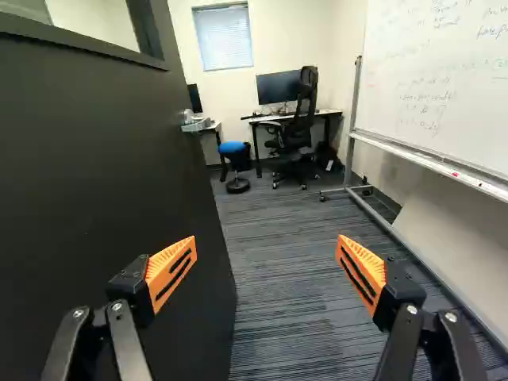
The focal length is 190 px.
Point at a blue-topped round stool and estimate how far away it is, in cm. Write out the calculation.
Pixel: (236, 151)
Edge pixels: (234, 140), (234, 193)
Apparent size = 193 - 140 = 53 px
Physical size: about 63.8 cm
Depth = focal length * physical size / apparent size = 190 * 63.8 / 53 = 228.7 cm
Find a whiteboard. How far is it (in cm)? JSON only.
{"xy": [432, 95], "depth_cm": 90.0}
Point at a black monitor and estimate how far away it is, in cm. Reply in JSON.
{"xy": [278, 87], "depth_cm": 251.5}
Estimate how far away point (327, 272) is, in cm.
123.5
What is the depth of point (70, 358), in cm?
8.0
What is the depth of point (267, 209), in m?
2.01
